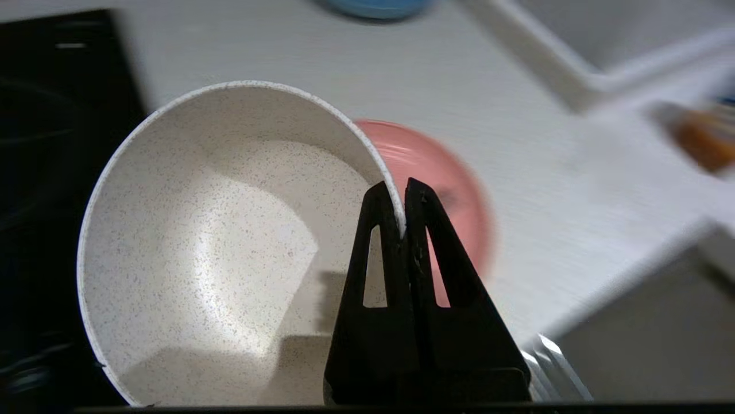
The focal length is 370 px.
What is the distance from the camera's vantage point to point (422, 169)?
1.153 feet

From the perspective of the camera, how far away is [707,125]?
39.0cm

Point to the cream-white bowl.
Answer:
(218, 253)

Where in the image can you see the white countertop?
[517, 173]

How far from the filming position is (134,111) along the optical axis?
1.189 feet
